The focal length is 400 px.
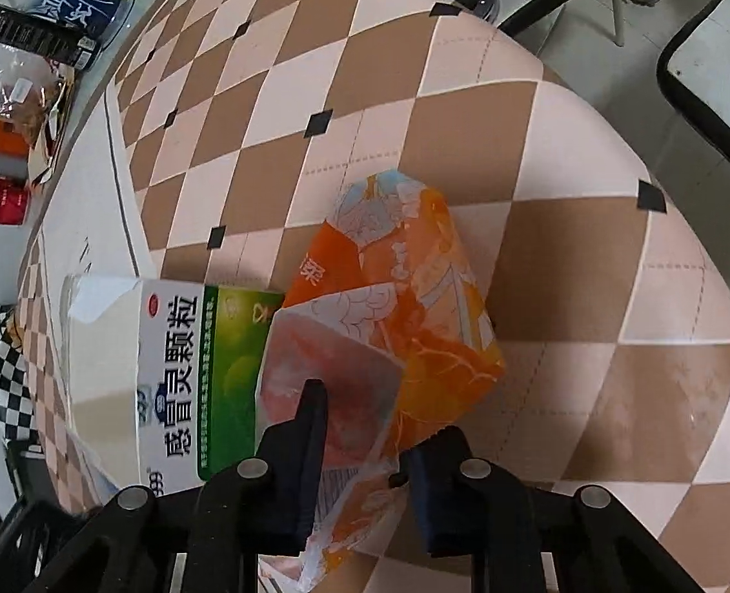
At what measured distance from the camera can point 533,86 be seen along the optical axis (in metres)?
0.130

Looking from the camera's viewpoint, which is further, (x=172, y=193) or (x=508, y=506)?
(x=172, y=193)

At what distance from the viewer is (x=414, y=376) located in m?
0.095

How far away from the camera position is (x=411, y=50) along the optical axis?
0.512 ft

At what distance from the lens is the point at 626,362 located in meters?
0.114

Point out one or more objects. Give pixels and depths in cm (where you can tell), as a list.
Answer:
- black tube (24, 30)
- red cola can (1, 204)
- green-and-white medicine box (185, 369): 13.6 cm
- crumpled orange carton (411, 304)

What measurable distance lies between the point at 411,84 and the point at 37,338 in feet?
1.878

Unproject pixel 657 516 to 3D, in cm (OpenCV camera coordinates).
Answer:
(10.8, 8.2, 10.0)

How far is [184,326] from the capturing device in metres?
0.136

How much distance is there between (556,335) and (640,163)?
2.83 inches

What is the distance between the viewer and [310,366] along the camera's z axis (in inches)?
4.28

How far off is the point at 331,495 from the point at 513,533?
0.194ft

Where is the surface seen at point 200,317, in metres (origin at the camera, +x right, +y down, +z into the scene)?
(-0.062, 0.008, 0.141)

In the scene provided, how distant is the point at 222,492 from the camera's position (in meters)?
0.069

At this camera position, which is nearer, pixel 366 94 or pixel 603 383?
pixel 603 383

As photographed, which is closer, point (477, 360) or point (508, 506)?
point (508, 506)

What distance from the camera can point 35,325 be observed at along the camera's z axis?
0.430m

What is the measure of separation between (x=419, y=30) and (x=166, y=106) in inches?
8.19
